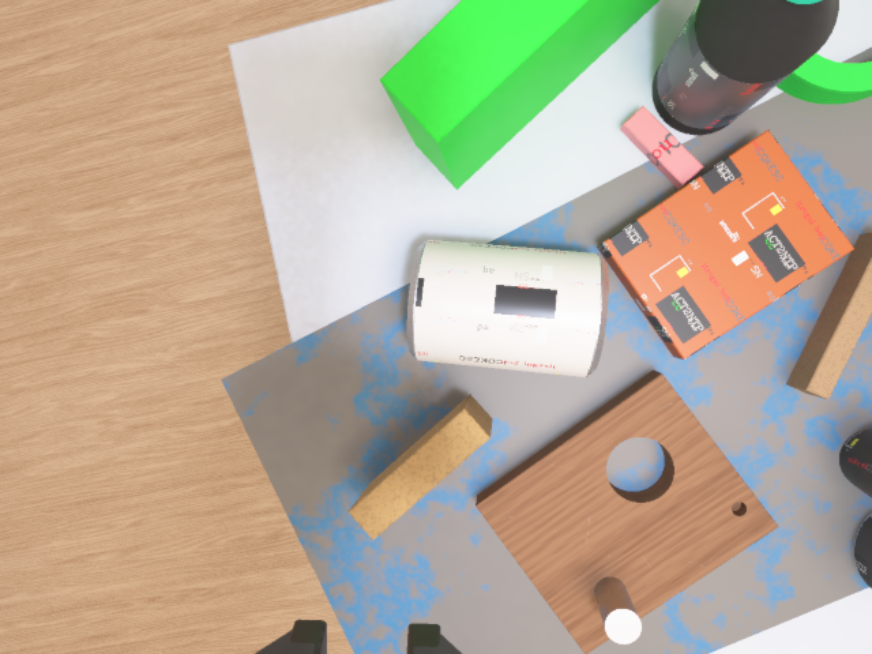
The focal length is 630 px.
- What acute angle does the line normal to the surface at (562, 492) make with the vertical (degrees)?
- 0°
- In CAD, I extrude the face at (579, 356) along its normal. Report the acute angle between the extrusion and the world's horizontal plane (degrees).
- 51°
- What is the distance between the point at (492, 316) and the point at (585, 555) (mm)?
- 168 mm
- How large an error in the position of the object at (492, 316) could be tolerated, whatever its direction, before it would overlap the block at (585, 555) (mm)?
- 29 mm
